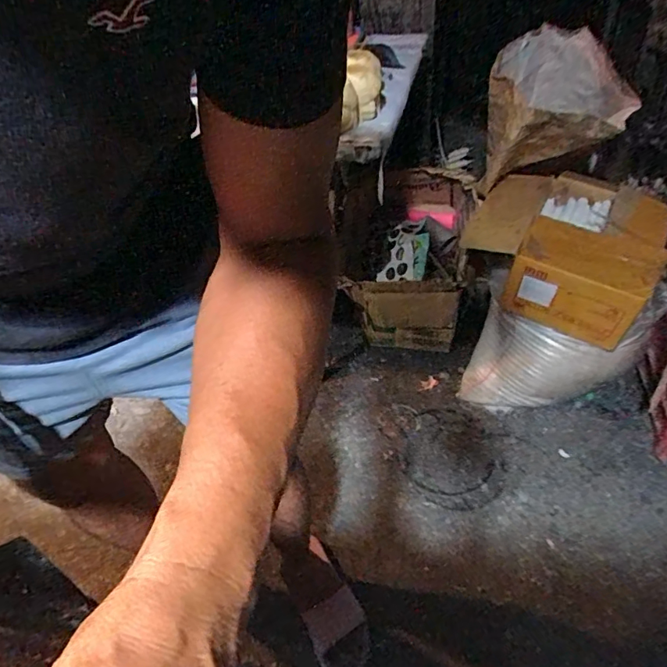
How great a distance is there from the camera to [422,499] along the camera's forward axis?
1087mm

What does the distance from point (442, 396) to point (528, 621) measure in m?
0.529

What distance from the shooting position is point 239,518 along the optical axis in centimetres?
22.3

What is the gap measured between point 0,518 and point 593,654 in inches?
49.40

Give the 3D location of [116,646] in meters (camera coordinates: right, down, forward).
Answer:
(-0.075, 0.109, 0.170)

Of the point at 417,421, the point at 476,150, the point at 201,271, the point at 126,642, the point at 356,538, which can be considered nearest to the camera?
the point at 126,642

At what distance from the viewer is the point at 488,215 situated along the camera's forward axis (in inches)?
45.36

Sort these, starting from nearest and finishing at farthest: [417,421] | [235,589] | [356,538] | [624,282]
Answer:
[235,589], [624,282], [356,538], [417,421]

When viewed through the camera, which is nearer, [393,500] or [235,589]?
[235,589]

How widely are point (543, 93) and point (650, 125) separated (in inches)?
10.84

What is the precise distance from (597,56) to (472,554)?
1.103 m

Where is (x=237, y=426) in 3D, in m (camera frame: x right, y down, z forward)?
(-0.048, 0.047, 0.245)

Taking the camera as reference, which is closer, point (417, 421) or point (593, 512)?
point (593, 512)

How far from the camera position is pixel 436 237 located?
1298 millimetres

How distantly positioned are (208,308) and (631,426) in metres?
1.149

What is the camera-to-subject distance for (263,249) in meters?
0.306

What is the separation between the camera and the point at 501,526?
1.028 metres

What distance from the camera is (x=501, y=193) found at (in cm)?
117.4

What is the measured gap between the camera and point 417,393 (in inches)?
50.88

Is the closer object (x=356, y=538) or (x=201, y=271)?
(x=201, y=271)

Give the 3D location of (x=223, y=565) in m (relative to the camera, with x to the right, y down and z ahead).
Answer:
(-0.047, 0.099, 0.208)

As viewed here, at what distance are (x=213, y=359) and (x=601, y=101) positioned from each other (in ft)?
3.617

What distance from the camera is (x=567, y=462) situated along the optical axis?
1.115 meters
